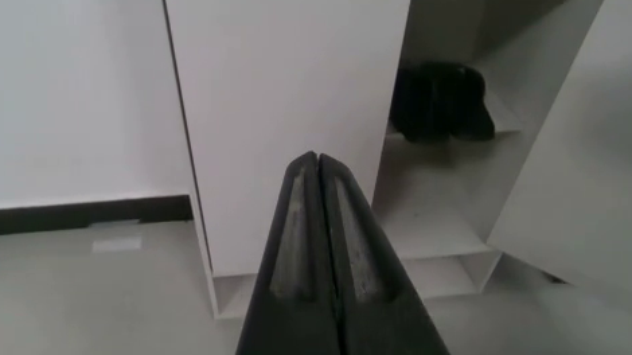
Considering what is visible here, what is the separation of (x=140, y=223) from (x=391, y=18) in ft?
2.380

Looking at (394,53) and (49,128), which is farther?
(49,128)

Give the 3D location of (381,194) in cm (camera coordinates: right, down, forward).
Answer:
(13.3, 3.5, 91.7)

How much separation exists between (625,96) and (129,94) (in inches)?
30.20

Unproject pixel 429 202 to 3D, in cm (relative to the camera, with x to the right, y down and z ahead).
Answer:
(23.1, 5.2, 91.5)

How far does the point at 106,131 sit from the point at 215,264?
0.332 m

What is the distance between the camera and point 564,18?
2.074ft

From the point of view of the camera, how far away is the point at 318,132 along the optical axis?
62.9cm

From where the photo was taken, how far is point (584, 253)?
75.1cm

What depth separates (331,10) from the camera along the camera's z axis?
0.497m

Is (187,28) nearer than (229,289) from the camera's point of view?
Yes

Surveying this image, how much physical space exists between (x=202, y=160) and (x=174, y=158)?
275 mm

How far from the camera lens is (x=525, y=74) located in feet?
2.348

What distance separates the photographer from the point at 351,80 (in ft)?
1.889

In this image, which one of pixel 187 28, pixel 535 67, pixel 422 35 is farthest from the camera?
pixel 422 35

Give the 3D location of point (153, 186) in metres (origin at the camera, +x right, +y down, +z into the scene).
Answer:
(-0.351, 0.019, 0.916)

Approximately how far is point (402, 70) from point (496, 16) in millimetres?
195

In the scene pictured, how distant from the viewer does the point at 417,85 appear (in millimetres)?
747

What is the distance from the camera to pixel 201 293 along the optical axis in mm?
868

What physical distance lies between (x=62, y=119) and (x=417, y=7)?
68.7 cm

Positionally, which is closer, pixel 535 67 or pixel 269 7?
pixel 269 7

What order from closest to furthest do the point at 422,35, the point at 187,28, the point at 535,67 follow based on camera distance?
the point at 187,28 < the point at 535,67 < the point at 422,35

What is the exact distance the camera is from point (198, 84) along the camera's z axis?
1.760 ft
